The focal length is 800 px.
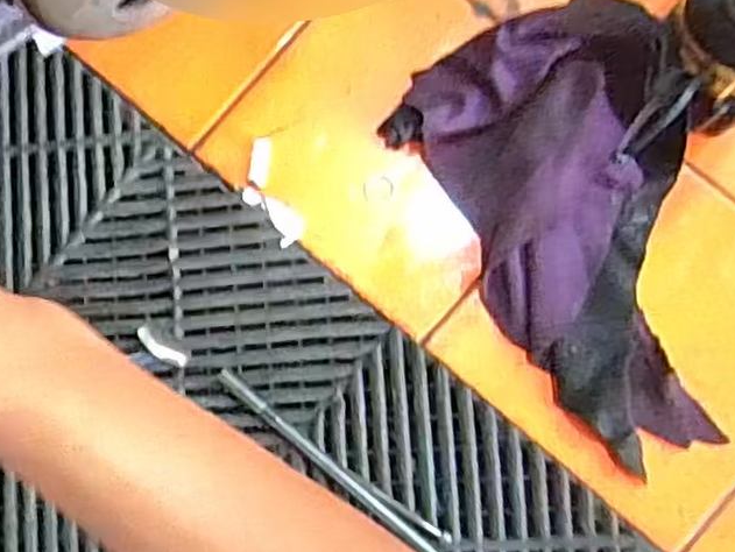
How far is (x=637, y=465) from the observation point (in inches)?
20.36

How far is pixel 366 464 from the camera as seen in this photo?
50.9 cm

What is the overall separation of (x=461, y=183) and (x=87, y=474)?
1.158ft

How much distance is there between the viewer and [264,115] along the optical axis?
550 millimetres

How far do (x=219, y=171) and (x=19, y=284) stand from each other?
0.509ft

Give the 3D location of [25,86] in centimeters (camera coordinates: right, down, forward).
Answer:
(-23.7, -13.1, 53.8)

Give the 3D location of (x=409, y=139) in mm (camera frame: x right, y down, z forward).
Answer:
(24, -88, 544)

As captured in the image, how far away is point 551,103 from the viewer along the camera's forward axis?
52.6 cm

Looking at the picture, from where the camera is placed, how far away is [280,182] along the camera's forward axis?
0.544m

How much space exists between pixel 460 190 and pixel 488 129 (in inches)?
1.59

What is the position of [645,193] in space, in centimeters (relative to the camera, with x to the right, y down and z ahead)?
(17.2, -5.0, 55.0)

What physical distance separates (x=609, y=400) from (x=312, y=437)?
184 millimetres

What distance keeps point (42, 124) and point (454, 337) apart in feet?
1.030

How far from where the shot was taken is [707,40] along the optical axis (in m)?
0.496

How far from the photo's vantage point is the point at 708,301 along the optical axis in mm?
548

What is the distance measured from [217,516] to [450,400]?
299 millimetres

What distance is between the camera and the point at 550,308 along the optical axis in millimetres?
526

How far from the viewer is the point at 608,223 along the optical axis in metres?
0.539
